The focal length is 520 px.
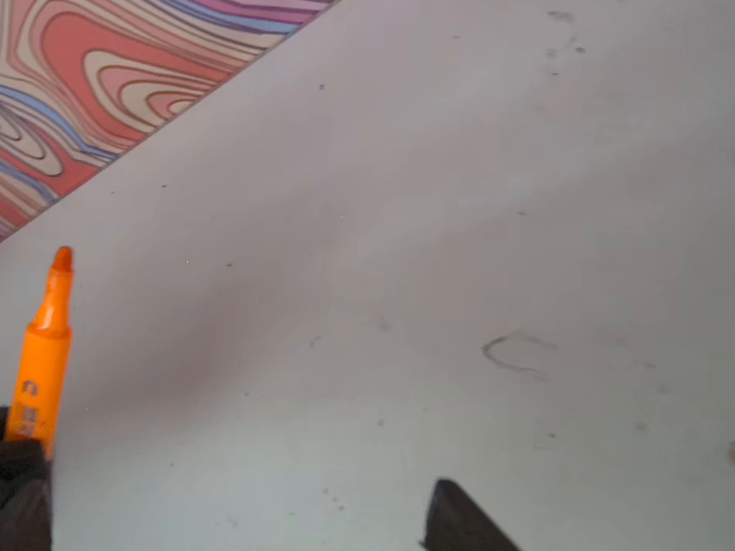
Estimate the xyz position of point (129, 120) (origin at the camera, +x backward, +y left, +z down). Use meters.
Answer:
(-0.581, 0.292, -0.178)

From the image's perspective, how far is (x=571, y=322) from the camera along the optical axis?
10.28 inches

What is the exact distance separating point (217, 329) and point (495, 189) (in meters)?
0.203

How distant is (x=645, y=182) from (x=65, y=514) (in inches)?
16.48

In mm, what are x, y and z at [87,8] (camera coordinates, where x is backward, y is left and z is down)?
(-465, 285, -258)

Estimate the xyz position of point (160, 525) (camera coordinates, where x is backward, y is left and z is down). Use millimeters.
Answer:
(-325, 131, 149)

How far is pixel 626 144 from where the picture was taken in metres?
0.282

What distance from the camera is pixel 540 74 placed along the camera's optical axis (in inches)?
12.69

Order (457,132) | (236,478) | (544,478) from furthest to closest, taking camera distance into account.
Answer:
(457,132), (236,478), (544,478)

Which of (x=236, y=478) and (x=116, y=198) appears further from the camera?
(x=116, y=198)

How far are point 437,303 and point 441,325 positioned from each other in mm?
12

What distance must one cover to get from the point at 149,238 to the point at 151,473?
21.1 cm

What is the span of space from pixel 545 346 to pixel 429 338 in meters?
0.053

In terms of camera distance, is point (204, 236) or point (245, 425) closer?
point (245, 425)

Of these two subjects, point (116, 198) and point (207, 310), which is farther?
point (116, 198)

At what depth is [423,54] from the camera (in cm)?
37.8

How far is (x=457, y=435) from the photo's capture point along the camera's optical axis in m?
0.264

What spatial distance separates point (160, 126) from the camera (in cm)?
59.4

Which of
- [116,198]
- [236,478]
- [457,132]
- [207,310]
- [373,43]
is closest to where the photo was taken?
[236,478]

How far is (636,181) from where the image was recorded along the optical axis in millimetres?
273

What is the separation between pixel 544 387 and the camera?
10.07 inches

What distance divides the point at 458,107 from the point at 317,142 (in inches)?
4.25

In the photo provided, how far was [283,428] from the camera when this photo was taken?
309 mm
